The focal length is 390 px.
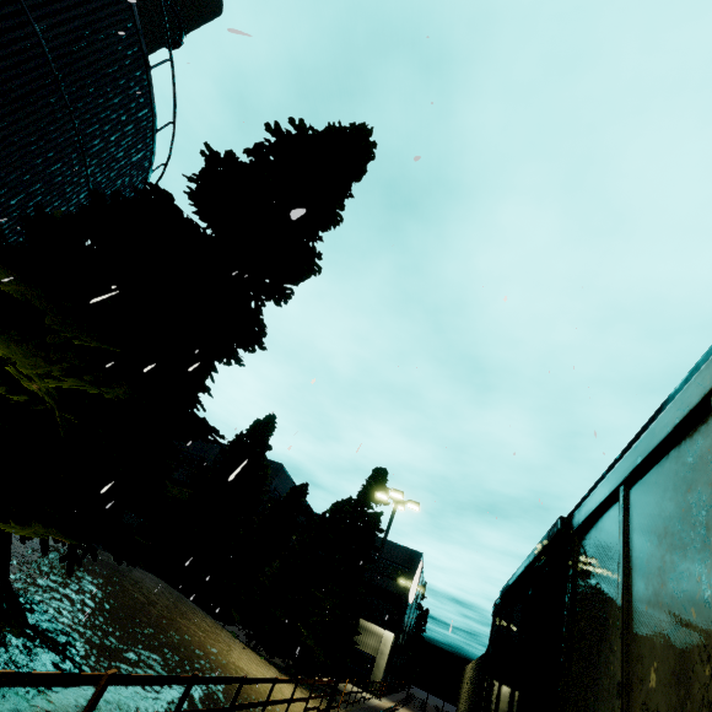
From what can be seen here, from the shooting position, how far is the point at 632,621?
2.52 m

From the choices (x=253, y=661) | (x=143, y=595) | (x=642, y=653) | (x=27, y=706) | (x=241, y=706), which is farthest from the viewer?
(x=253, y=661)

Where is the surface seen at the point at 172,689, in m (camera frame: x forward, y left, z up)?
(8.97, 4.35, -7.90)

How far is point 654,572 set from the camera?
2402 mm

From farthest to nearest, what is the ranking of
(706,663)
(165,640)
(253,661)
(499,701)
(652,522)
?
(253,661), (165,640), (499,701), (652,522), (706,663)

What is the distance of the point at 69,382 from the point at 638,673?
7978 mm

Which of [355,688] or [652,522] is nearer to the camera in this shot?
[652,522]

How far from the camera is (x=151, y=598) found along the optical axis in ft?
54.3

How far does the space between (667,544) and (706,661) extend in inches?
27.4

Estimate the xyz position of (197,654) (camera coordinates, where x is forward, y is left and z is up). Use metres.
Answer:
(12.96, 5.42, -10.19)

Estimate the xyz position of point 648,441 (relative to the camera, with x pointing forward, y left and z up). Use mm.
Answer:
(2798, -2086, -615)

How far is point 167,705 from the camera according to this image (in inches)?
317

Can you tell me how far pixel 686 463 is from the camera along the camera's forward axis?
2.35 m

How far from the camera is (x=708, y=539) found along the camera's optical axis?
6.44 ft

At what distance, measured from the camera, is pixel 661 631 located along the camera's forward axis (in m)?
2.18

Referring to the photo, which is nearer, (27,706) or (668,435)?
(668,435)

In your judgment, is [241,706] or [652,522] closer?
[652,522]

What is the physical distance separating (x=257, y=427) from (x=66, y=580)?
2145 cm

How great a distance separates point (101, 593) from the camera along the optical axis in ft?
41.6

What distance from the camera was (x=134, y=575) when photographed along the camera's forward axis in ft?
62.4

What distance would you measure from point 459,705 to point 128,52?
2737cm

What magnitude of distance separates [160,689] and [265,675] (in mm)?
10693

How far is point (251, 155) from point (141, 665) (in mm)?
13962
